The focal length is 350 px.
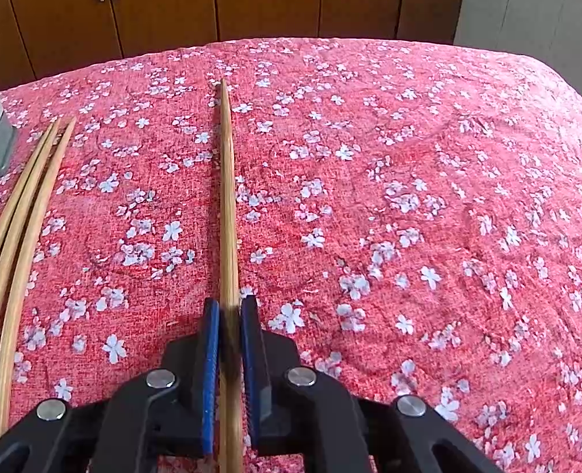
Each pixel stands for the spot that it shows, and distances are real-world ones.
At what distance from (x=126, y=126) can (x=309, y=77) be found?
143mm

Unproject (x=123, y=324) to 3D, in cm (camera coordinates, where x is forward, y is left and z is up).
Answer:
(12.5, 6.4, -3.5)

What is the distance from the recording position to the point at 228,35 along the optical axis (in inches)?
48.44

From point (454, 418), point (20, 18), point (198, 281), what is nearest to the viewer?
point (454, 418)

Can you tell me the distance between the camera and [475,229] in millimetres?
170

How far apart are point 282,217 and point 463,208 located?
0.10m

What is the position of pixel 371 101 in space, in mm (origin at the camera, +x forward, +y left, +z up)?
(244, -62, 97)

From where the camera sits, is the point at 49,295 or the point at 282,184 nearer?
the point at 49,295

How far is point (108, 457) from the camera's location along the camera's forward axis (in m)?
0.05

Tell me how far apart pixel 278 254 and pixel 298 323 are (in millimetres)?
33

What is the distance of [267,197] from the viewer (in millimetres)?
174

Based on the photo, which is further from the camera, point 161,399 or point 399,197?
point 399,197

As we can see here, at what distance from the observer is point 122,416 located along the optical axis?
0.06 metres

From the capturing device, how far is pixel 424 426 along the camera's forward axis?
0.207ft

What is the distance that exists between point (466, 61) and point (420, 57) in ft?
0.23

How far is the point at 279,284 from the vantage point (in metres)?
0.14

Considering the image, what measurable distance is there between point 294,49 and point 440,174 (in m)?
0.18

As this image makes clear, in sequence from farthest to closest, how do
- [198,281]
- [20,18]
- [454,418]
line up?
[20,18]
[198,281]
[454,418]

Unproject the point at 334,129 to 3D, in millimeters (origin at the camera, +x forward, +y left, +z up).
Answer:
(215, -29, 66)

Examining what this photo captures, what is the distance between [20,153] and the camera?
18.4cm

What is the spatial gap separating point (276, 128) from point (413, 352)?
0.15m

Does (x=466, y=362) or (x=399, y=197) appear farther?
(x=399, y=197)

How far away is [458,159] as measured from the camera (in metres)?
0.21
